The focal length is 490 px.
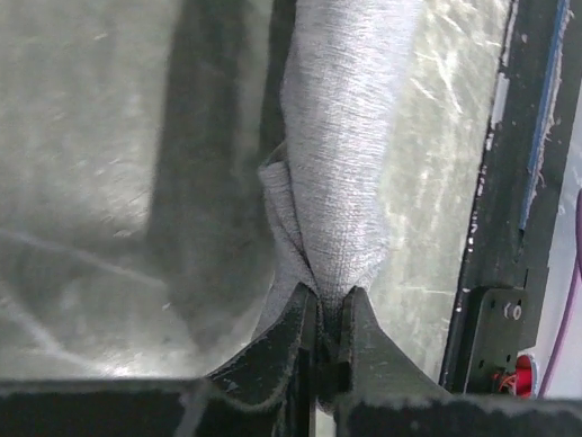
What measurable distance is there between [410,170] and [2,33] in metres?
0.175

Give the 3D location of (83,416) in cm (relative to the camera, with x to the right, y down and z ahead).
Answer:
(-1.4, 1.3, 3.4)

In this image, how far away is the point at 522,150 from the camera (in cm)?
31.4

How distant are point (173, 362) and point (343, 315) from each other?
0.087 meters

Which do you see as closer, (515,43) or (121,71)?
(121,71)

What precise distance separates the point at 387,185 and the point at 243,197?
8.3cm

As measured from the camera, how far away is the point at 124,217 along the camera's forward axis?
0.159m

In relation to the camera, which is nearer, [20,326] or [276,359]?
[276,359]

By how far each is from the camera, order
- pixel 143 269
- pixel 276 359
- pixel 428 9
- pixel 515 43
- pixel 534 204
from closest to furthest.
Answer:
pixel 276 359, pixel 143 269, pixel 428 9, pixel 515 43, pixel 534 204

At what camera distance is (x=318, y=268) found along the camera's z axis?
5.56 inches

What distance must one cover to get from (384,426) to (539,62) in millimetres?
345

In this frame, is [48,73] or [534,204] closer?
[48,73]

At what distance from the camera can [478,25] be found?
0.872ft

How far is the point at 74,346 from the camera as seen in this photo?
0.509ft

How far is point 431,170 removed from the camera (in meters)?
0.256

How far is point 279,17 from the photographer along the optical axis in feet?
0.604

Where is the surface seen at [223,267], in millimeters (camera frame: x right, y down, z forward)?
(-24, 18, 184)

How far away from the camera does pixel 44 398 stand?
3.5cm

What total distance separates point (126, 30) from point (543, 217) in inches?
12.19

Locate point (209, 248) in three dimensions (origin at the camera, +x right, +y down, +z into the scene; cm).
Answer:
(-2.8, 1.1, 17.9)

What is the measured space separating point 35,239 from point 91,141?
0.104 ft

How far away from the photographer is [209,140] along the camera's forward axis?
0.174m

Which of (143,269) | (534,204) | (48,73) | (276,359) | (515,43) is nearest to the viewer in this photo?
(276,359)
